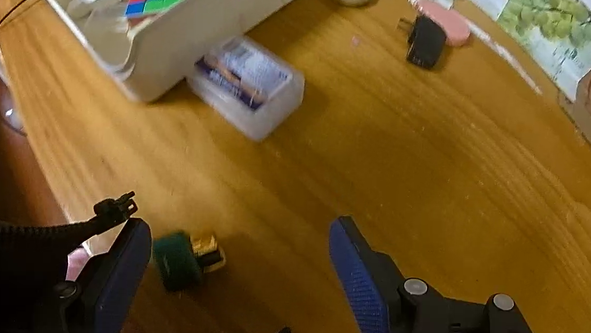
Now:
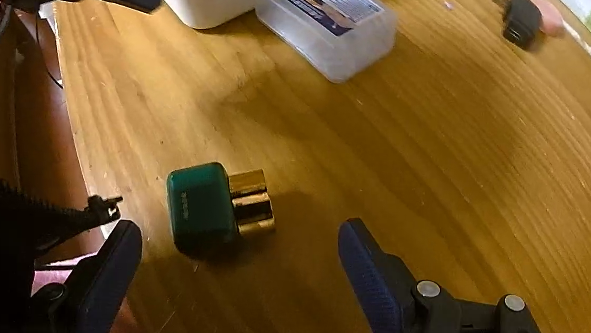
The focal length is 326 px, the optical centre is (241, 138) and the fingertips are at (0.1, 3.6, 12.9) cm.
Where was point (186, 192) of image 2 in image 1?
[164, 254]
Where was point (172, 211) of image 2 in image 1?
[157, 264]
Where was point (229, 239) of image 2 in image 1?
[198, 278]
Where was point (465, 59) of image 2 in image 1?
[368, 96]
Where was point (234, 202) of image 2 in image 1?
[196, 255]
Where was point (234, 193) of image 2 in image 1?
[194, 249]
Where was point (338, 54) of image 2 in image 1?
[257, 119]
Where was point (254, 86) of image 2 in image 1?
[195, 152]
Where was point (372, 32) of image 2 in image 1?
[283, 99]
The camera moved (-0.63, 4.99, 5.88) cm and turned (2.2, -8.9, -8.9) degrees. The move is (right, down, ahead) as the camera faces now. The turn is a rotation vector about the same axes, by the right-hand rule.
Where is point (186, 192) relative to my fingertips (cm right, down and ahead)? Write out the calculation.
In image 1: (164, 254)
Lens distortion: too large to triangulate
Depth by eye ≈ 13.4 cm
Right of the camera = (x - centre x) · depth / focal length = (186 - 241) · 13.4 / 326 = -2.3 cm
Down from the camera = (y - centre y) · depth / focal length = (192 - 138) · 13.4 / 326 = 2.2 cm
From the fingertips = (right, down, depth) - fingertips = (-2.3, 2.2, 13.4) - (0.1, 3.6, 12.9) = (-2.4, -1.4, 0.5) cm
Between the fingers? maybe
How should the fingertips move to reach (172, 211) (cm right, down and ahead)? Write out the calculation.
In image 1: (157, 264)
Lens distortion: too large to triangulate
Depth by eye ≈ 13.3 cm
Right of the camera = (x - centre x) · depth / focal length = (172 - 241) · 13.3 / 326 = -2.8 cm
Down from the camera = (y - centre y) · depth / focal length = (211 - 138) · 13.3 / 326 = 3.0 cm
From the fingertips = (right, down, depth) - fingertips = (-2.8, 3.0, 13.3) - (0.1, 3.6, 12.9) = (-2.9, -0.6, 0.4) cm
Between the fingers? maybe
